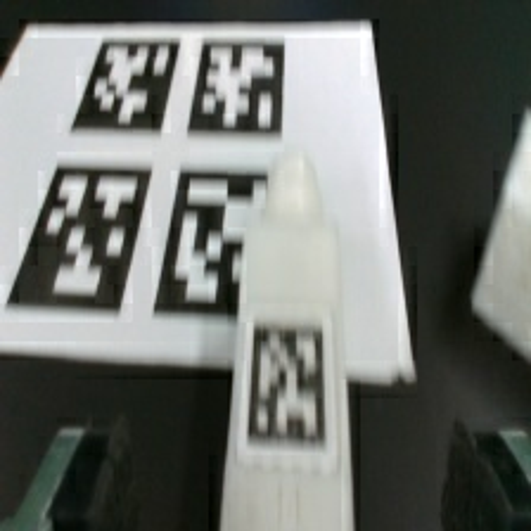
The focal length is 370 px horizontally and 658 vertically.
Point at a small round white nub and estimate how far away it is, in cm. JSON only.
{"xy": [295, 193], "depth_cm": 13.5}
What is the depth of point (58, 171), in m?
0.181
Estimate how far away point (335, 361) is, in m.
0.100
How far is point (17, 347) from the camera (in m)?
0.143
